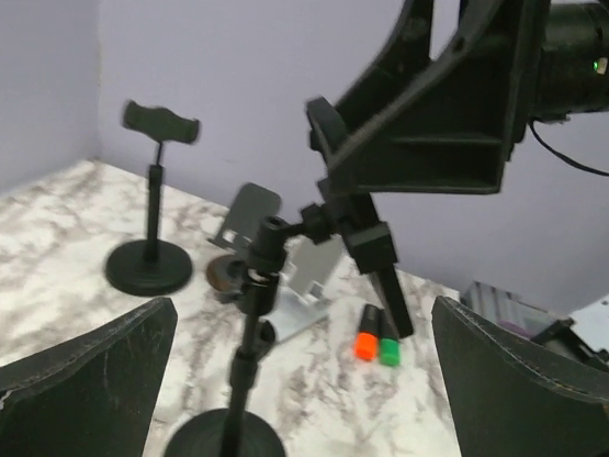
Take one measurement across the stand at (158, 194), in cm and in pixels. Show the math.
Physical size ~ 22.6 cm
Edges: (145, 295), (169, 111)
Size in pixels = sqrt((169 - 145)**2 + (295 - 111)**2) = 186 px
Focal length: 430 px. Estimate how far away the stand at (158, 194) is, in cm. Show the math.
Depth = focal length * physical size / size in pixels = 430 * 22.6 / 186 = 52.2 cm
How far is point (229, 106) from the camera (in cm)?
72.9
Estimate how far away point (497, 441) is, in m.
0.10
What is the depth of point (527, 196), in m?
0.69
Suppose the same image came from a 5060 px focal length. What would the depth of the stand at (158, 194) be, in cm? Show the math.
Depth = focal length * physical size / size in pixels = 5060 * 22.6 / 186 = 614.8 cm
